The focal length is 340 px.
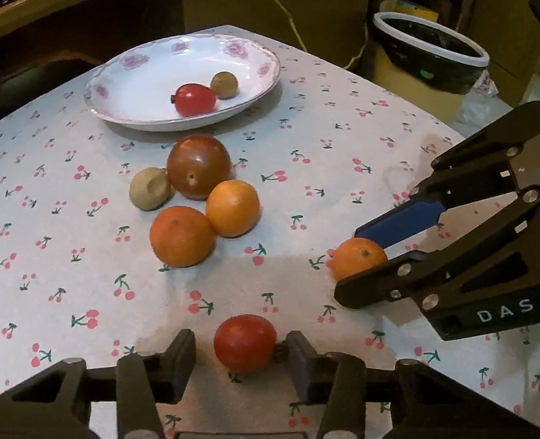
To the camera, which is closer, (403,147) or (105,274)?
(105,274)

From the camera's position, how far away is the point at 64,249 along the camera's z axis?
0.191 m

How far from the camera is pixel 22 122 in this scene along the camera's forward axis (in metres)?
0.290

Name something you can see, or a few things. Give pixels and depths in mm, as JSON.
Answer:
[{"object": "cherry-print cloth", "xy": [10, 226], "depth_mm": 200}, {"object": "small brown fruit", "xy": [224, 84], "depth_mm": 279}, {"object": "tan fruit", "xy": [149, 187], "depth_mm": 204}, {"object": "dark tomato", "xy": [198, 165], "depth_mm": 203}, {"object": "small red tomato", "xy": [245, 343], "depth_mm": 139}, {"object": "white flowered plate", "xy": [128, 104], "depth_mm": 285}]

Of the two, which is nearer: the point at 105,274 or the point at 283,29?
the point at 105,274

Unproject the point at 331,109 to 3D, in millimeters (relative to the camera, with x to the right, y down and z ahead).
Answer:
(57, -102, 298)

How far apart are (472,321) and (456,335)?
1.1 cm

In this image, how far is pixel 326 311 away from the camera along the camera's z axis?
0.575 ft

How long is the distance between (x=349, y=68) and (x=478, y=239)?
0.679 metres

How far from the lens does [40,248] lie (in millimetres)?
190

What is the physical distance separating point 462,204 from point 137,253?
188 millimetres

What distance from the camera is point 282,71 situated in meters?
0.347

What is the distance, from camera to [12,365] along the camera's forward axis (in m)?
0.136

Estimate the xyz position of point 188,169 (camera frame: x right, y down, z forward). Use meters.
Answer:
(-0.050, -0.032, 0.202)

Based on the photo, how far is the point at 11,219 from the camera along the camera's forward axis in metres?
0.204

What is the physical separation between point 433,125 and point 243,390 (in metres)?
0.289

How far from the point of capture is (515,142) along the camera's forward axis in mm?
129

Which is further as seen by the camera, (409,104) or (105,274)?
(409,104)
